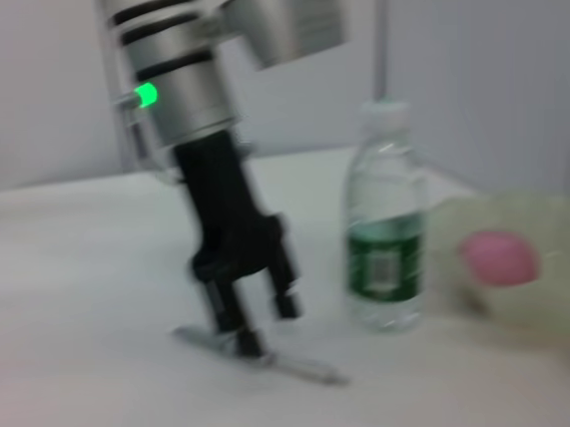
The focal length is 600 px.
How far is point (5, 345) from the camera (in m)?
0.48
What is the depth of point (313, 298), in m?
0.54
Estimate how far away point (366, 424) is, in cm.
38.5
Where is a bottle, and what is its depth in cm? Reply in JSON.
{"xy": [386, 203], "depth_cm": 43.6}
